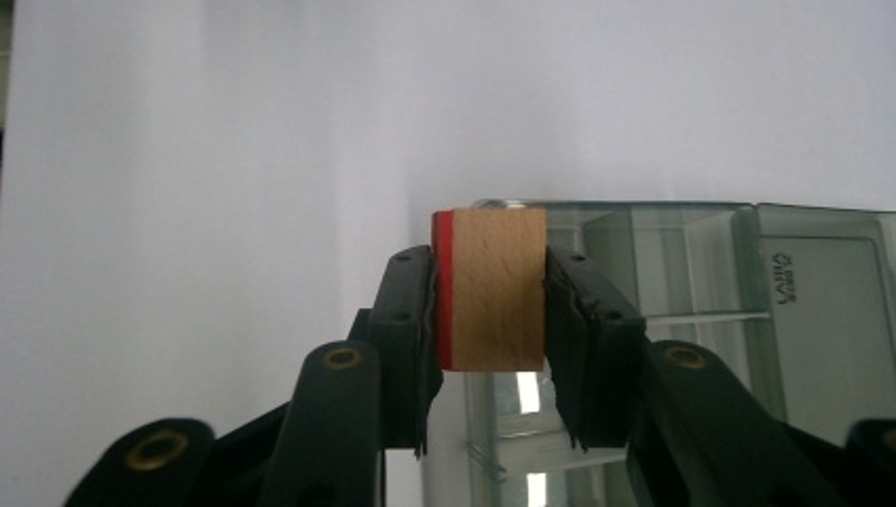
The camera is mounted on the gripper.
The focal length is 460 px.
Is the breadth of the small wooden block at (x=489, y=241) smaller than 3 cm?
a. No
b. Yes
b

